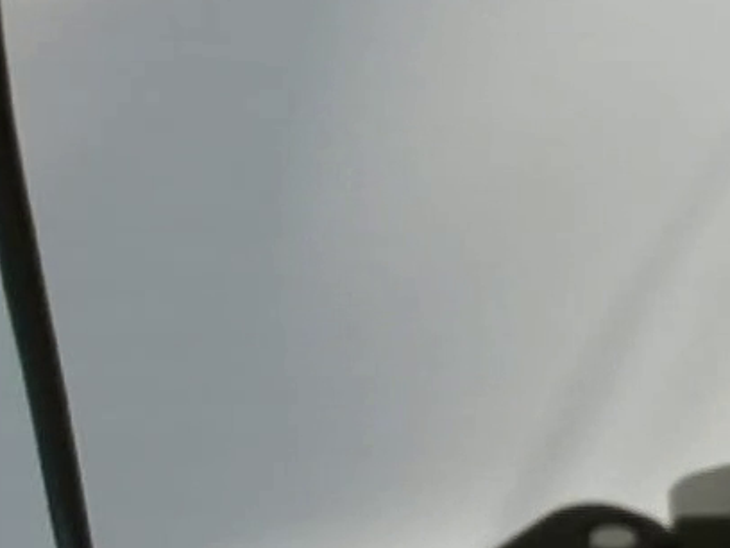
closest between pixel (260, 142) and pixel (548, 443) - Pixel (548, 443)
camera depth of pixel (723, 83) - 39.1 centimetres
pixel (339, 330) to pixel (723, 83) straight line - 13.8 centimetres
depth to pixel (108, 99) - 42.5 centimetres
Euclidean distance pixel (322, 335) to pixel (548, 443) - 7.2 centimetres
